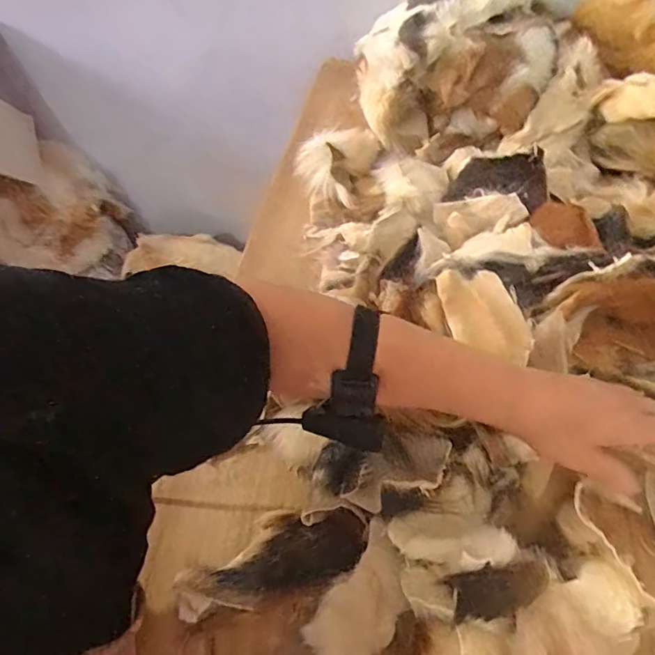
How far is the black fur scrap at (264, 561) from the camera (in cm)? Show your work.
Edges: (174, 589), (367, 530)
True size ≈ 17.9 cm
Apparent size = √((367 − 174)² + (589 − 530)²) = 202 px
Focal length ≈ 510 px
Distance = focal length × true size ÷ apparent size = 510 × 17.9 ÷ 202 = 45.2 cm
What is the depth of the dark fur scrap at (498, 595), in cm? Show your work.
Edges: (455, 598), (549, 580)
True size ≈ 7.1 cm
Apparent size = √((549 − 455)² + (598 − 580)²) = 96 px
Distance = focal length × true size ÷ apparent size = 510 × 7.1 ÷ 96 = 37.7 cm
